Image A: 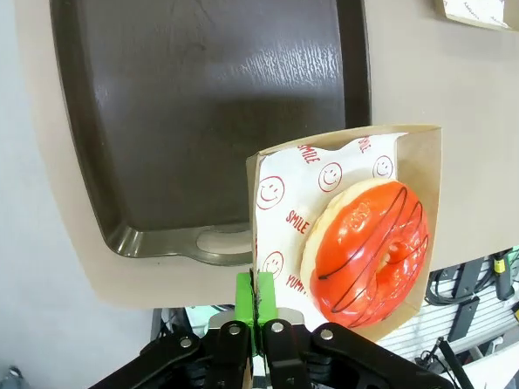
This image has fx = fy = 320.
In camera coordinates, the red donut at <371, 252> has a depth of one hundred sixty-one millimetres.
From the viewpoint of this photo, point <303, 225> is one hundred sixty millimetres away.
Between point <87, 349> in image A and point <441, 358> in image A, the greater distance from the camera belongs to point <87, 349> in image A.
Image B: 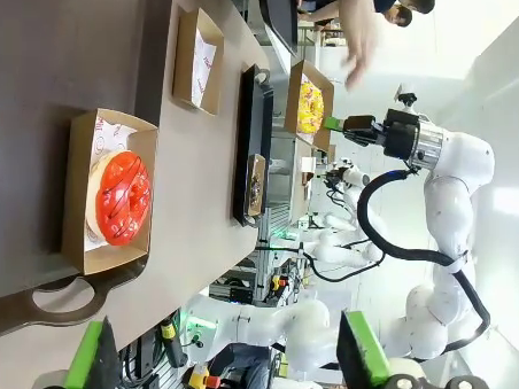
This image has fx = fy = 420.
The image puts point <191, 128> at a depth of six hundred forty-nine millimetres.
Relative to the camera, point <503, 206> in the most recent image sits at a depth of three thousand one hundred four millimetres.
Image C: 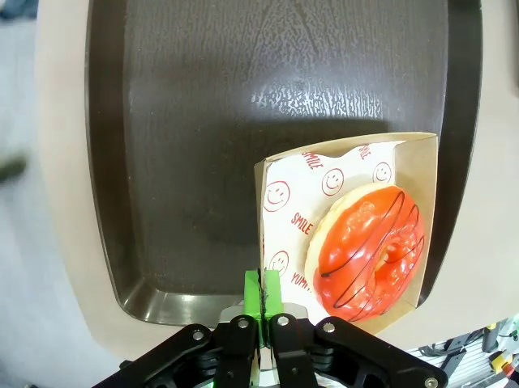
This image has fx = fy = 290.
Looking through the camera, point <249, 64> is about one hundred eighty-six millimetres away.
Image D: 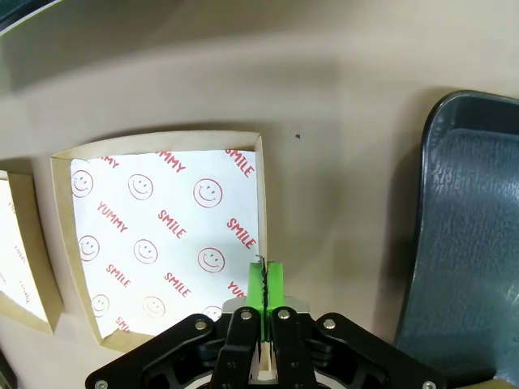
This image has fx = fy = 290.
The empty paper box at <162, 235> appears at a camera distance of one hundred seventy-seven millimetres.
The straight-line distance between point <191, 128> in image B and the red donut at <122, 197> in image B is two hundred ninety-one millimetres.
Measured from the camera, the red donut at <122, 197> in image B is three hundred eighty millimetres away.
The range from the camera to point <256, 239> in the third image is two hundred thirty-three millimetres.
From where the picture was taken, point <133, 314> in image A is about one thousand five hundred eighteen millimetres away.
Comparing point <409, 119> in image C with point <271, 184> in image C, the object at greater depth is point <409, 119> in image C.
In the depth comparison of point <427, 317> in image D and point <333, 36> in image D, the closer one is point <333, 36> in image D.
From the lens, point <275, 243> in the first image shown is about one hundred fifty-four millimetres away.
